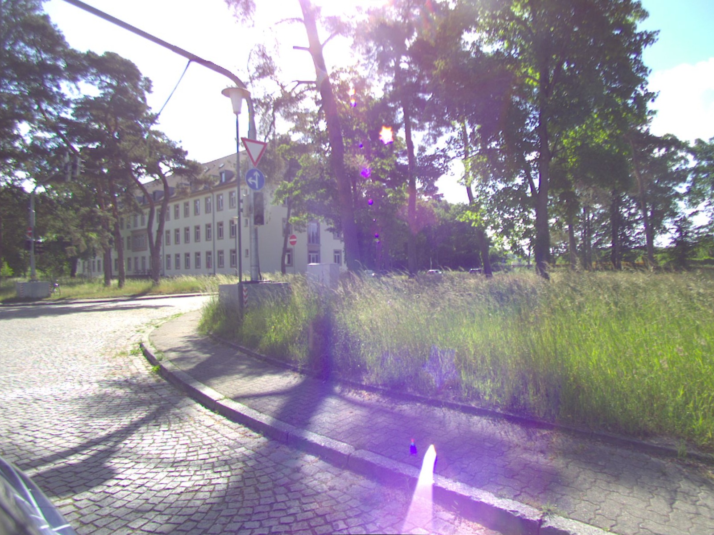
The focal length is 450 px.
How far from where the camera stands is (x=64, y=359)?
8.12 meters

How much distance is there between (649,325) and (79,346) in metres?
10.3

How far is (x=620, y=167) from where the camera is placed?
17.1 metres

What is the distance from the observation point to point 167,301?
24.4 metres

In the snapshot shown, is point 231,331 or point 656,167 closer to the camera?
point 231,331

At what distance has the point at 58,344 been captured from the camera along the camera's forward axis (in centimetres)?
988

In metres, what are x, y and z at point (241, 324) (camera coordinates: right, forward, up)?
(-2.35, 9.24, -1.14)

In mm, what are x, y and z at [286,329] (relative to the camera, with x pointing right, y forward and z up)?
(-1248, 8038, -1073)

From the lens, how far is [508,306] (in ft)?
18.5

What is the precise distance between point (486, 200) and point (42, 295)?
2568 cm

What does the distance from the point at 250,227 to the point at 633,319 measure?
166ft

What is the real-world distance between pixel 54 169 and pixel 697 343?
3275 centimetres

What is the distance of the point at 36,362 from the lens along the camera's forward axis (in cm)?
781

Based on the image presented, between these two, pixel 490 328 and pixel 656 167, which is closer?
pixel 490 328

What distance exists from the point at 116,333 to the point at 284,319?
6.05 metres

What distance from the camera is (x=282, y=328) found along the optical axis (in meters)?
7.79

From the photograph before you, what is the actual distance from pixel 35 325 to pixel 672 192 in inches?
1889

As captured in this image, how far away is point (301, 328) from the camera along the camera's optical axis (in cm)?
761

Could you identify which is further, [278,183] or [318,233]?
[318,233]

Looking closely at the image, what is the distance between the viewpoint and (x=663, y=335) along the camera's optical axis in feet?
13.2

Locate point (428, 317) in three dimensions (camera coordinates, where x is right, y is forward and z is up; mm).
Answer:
(957, 5855, -647)

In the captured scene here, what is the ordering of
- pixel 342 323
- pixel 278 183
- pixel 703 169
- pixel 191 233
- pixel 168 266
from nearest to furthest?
1. pixel 342 323
2. pixel 278 183
3. pixel 191 233
4. pixel 168 266
5. pixel 703 169

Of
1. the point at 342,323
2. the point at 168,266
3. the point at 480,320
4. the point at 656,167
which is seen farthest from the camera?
the point at 168,266
